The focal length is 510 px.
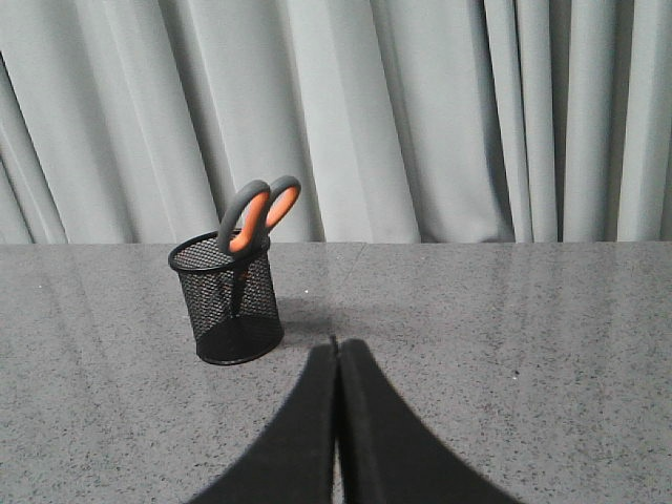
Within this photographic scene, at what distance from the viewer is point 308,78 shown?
62.6cm

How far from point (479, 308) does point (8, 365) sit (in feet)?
1.501

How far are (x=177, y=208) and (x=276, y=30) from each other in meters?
0.281

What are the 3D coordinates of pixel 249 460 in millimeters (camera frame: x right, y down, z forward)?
(-12, 30, 70)

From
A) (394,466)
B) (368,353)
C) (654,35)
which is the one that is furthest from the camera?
(654,35)

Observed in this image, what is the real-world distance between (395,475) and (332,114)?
594 mm

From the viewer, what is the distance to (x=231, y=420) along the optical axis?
38.8 cm

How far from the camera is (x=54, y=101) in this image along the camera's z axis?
0.723 metres

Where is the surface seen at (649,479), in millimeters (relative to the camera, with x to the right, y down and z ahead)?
(178, 137, 298)

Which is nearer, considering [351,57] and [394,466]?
[394,466]

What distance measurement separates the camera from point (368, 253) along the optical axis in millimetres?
640

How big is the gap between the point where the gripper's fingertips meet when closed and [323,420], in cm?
3.7

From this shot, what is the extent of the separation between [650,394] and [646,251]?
0.799 ft

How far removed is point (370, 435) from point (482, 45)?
1.924 ft

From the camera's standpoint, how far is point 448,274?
56.4 centimetres

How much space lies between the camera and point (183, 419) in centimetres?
39.6

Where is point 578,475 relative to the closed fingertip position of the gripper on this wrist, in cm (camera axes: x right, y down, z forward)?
(14.0, 10.7, 19.0)

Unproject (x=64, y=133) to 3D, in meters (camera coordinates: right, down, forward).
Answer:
(-0.394, -0.153, 0.742)

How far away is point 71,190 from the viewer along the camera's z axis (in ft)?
2.563

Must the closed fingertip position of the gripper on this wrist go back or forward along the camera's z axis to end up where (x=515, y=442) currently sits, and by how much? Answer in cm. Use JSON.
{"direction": "forward", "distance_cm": 21.8}

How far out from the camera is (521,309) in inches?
18.96

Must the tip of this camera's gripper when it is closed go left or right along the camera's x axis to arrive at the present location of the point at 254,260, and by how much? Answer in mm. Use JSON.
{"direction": "left", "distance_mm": 73}

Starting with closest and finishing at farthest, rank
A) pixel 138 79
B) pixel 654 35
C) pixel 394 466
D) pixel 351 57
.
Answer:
1. pixel 394 466
2. pixel 654 35
3. pixel 351 57
4. pixel 138 79

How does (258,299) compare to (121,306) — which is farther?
(121,306)

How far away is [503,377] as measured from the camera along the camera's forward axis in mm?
396

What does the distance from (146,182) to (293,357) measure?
44.3 cm

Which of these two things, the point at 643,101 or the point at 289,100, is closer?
the point at 643,101
